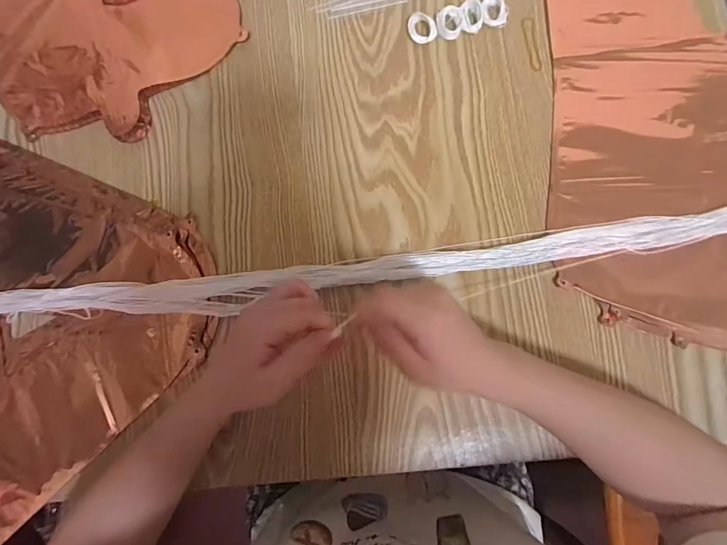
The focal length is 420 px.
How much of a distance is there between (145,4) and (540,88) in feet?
1.309

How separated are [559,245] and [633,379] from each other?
0.417ft

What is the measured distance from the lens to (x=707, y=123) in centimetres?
38.0

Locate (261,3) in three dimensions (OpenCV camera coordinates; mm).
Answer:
(-102, -267, 414)

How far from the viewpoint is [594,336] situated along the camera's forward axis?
373 millimetres

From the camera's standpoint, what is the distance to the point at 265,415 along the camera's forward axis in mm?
370

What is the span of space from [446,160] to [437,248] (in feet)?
0.273

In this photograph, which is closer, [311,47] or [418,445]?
[418,445]

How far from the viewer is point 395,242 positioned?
384 mm

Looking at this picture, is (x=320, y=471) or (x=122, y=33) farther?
(x=122, y=33)

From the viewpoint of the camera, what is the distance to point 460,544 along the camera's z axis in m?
0.351

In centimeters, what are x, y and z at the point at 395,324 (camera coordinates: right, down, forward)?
(2.0, 3.4, 27.3)

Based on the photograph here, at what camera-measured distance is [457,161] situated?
39.1 cm

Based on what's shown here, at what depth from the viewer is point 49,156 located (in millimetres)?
404

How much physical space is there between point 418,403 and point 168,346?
22.9cm

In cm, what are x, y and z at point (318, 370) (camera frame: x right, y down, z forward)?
(-4.1, 8.7, 37.3)

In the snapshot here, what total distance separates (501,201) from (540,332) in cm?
12.0

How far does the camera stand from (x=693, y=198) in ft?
1.246

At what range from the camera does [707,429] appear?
14.25 inches

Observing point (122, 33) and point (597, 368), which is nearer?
point (597, 368)

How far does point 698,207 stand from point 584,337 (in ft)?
0.489
